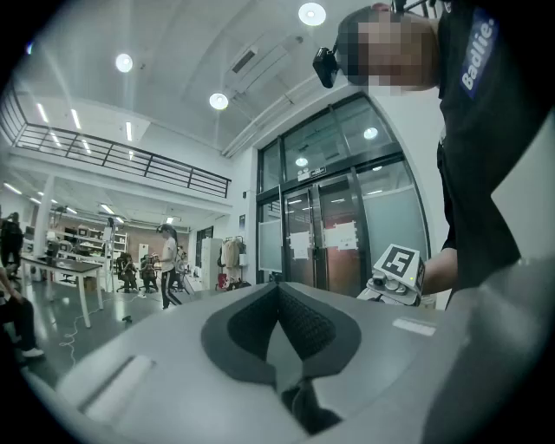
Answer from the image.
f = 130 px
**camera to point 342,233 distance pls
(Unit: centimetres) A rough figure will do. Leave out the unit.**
191

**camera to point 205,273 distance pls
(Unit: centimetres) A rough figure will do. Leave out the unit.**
354

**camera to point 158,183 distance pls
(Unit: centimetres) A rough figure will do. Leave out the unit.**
233

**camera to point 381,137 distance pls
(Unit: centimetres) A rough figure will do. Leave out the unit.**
166

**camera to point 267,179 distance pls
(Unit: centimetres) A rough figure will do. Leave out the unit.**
349

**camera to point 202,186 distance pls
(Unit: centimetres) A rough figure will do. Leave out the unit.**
344

